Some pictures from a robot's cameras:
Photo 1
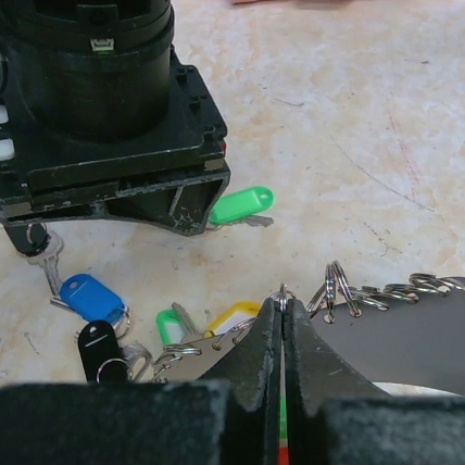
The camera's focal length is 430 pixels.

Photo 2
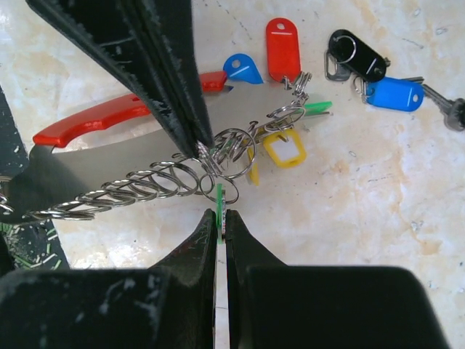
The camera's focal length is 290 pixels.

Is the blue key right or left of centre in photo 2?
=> right
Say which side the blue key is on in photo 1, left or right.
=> left
